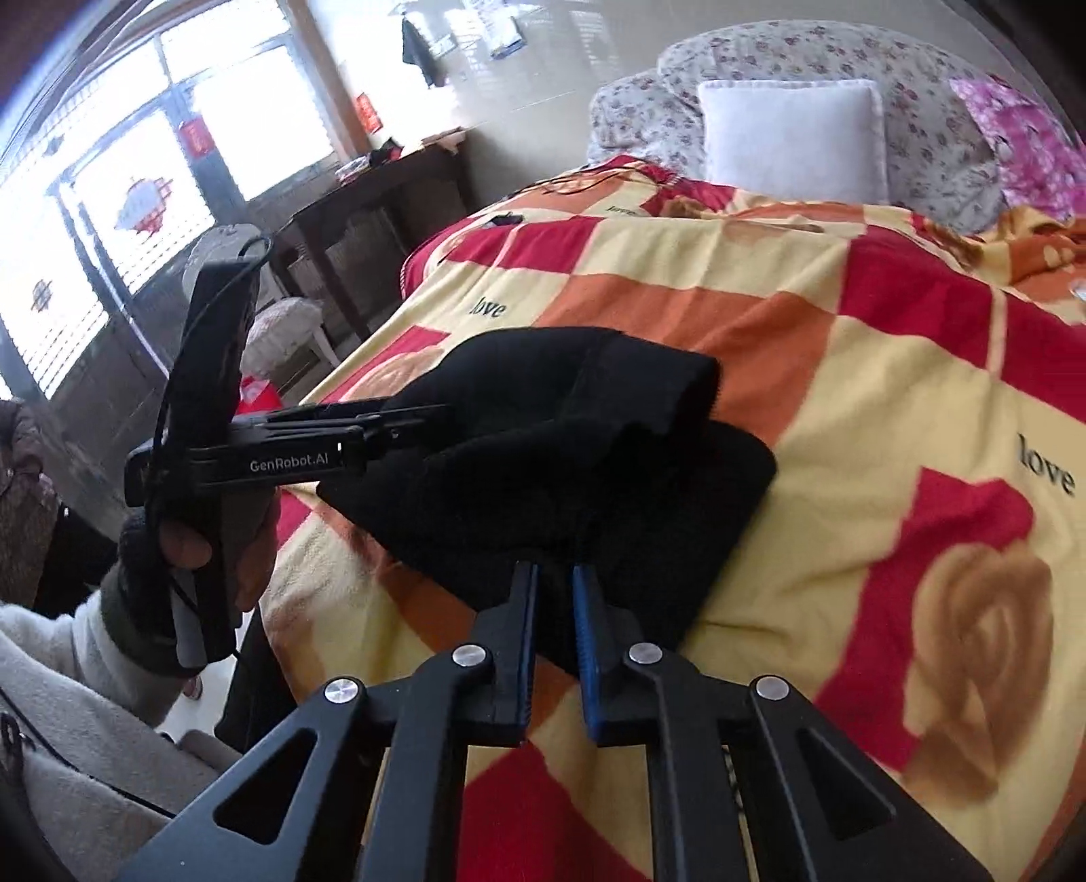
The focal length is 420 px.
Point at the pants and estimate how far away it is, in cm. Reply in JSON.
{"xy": [557, 462], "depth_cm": 15.7}
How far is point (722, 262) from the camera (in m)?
0.272
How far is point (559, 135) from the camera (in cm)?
122.2
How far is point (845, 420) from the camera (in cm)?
18.2
